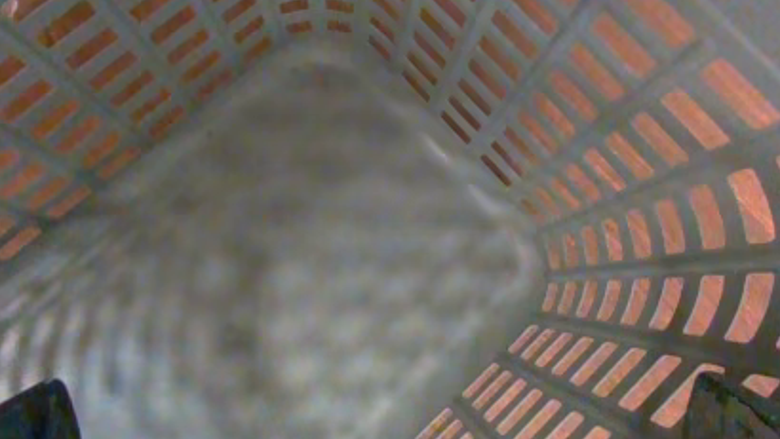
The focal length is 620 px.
How far must the end effector travel sideways and vertically to aim directly at the grey plastic lattice basket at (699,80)?
1: 3.8 inches to the right and 0.8 inches up
2: 3.8 inches to the left and 0.8 inches down
3: 3.8 inches to the left and 0.8 inches up
4: 3.8 inches to the right and 0.8 inches down
Answer: 1
